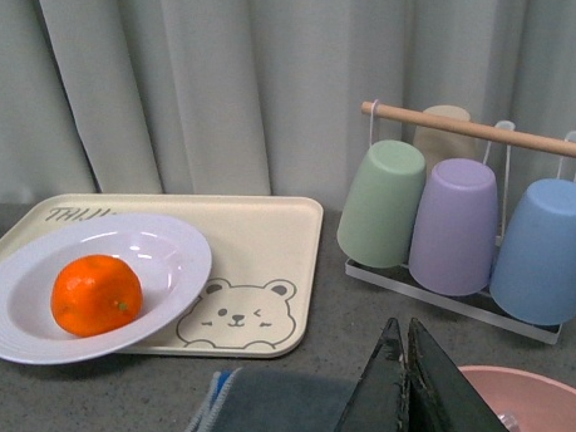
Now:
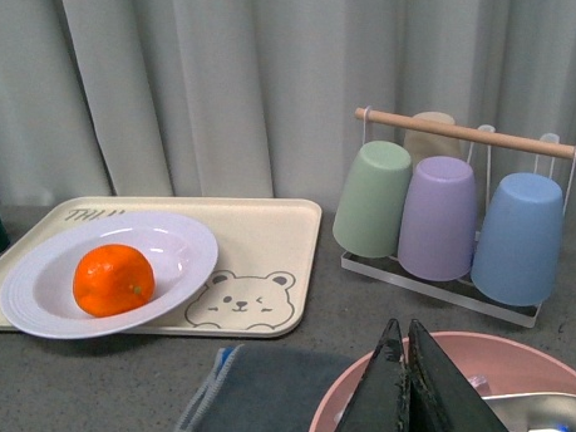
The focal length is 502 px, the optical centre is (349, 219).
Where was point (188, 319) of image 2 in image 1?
[180, 336]
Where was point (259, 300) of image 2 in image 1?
[257, 313]
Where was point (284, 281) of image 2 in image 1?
[284, 291]
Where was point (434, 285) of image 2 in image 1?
[449, 298]
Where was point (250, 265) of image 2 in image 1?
[246, 272]
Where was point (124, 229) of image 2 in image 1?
[109, 232]
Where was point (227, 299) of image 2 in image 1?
[222, 312]
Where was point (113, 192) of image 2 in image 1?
[98, 189]
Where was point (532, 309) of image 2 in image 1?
[557, 326]
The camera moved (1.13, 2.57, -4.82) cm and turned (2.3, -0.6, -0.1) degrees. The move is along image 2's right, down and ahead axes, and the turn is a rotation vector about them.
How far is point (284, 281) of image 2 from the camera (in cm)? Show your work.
In image 1: (284, 291)
Lens distortion: small
Corrected for the turn = (284, 291) rotated by (-2.3, 0.6, 0.1) degrees = (289, 311)
Parallax in y = 311 - 281 = 30 px
Pixels from centre = 311 - 219 = 92 px
Depth = (focal length * move down - pixels from centre * move ahead) / parallax = (502 * 2.57 - 92 * (-4.82)) / 30 = (1290.14 - (-443.44)) / 30 = 1733.58 / 30 = 57.8 cm
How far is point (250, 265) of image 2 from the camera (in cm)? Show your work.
In image 1: (246, 272)
Lens distortion: small
Corrected for the turn = (246, 272) rotated by (-2.3, 0.6, 0.1) degrees = (251, 292)
Parallax in y = 292 - 265 = 27 px
Pixels from centre = 292 - 219 = 73 px
Depth = (focal length * move down - pixels from centre * move ahead) / parallax = (502 * 2.57 - 73 * (-4.82)) / 27 = (1290.14 - (-351.86)) / 27 = 1642 / 27 = 60.8 cm
